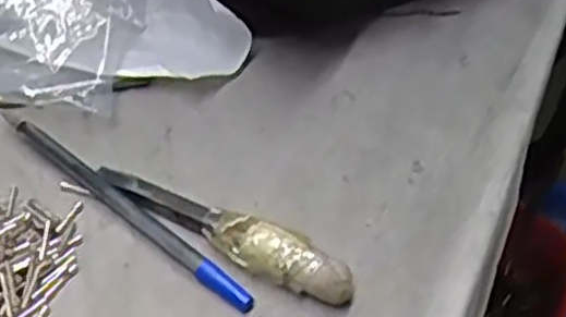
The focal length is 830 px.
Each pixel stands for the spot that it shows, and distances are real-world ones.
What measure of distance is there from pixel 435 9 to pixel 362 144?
98 mm

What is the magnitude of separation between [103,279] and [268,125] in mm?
104

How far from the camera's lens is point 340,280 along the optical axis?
30.2cm

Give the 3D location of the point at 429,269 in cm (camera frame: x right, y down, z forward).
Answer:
(5.6, 4.3, 32.1)

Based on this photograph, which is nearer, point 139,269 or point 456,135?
point 139,269

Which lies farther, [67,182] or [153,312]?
[67,182]

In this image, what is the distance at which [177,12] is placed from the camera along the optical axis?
401 millimetres

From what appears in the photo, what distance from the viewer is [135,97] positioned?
0.378 metres

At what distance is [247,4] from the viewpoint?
1.220ft

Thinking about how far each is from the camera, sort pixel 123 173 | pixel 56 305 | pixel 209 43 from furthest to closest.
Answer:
1. pixel 209 43
2. pixel 123 173
3. pixel 56 305

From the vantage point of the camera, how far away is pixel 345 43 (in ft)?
1.321

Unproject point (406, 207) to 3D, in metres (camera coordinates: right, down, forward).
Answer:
(0.051, 0.020, 0.343)

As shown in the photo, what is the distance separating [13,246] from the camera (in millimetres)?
314

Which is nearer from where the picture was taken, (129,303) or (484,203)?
(129,303)

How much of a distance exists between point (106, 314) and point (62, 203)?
0.182ft

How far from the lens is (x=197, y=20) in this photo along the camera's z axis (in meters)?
0.396

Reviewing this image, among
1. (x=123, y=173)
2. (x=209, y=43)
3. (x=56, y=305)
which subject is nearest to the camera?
(x=56, y=305)

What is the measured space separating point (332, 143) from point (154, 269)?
0.321 feet

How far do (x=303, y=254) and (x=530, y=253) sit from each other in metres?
0.793

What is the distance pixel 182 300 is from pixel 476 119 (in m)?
0.156

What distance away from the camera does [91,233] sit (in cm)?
32.9

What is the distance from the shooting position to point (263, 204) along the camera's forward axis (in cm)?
34.1

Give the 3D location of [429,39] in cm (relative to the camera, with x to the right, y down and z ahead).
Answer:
(7.1, -5.8, 41.0)
